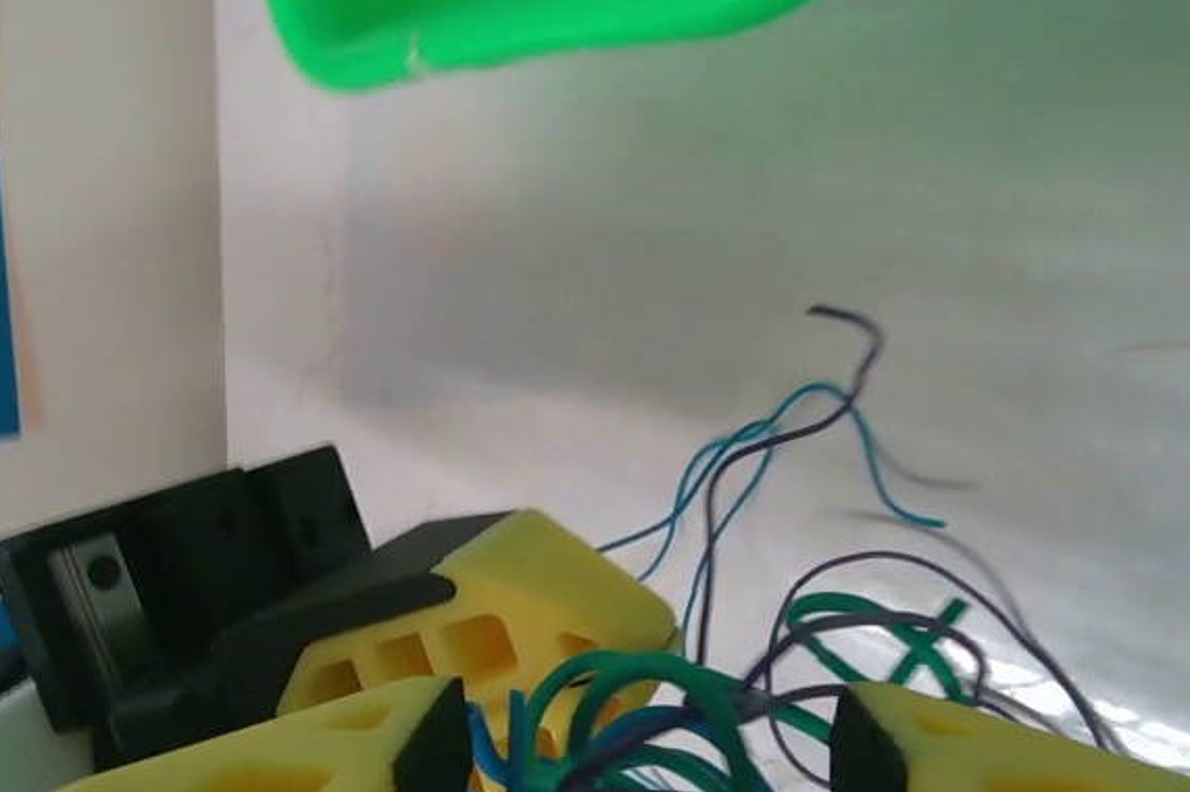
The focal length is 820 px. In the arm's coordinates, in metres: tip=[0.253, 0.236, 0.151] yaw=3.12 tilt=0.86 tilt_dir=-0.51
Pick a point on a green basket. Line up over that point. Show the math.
Green basket: pixel (378, 5)
Going straight down, the gripper lands at: (1076, 529)
Gap right in the image ≈ -0.194 m
Gap up in the image ≈ 0.152 m
Image right, in the arm's axes = (cos(yaw), sin(yaw)) = (cos(3.12), sin(3.12)) = (-1.000, 0.022)
Image up, in the arm's axes = (-sin(yaw), cos(yaw)) = (-0.022, -1.000)
Move = gap right × image right + gap up × image up = -0.194 × (-1.000, 0.022) + 0.152 × (-0.022, -1.000) = (0.191, -0.156) m
Target = tip + move = (0.253, 0.236) + (0.191, -0.156) = (0.444, 0.080) m
Distance to move = √(0.191² + (-0.156)²) = 0.247 m
Lined up to begin with (within 0.02 m)? 0.247 ≥ 0.02, so no
